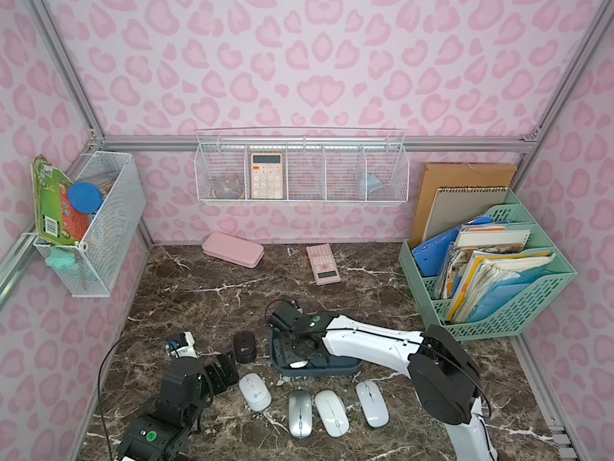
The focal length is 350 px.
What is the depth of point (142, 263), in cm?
123.7
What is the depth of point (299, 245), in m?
1.23
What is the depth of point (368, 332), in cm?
59.5
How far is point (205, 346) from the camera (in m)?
0.98
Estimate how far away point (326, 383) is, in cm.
90.7
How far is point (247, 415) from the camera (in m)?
0.86
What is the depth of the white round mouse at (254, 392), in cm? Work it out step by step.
Edge pixels: (244, 374), (265, 409)
Actual size ≈ 10.2 cm
Size in pixels = √((265 − 244)² + (409 − 374)²) = 41 px
Distance = focal length × actual size / size in pixels = 350 × 10.2 / 41 = 87.1 cm
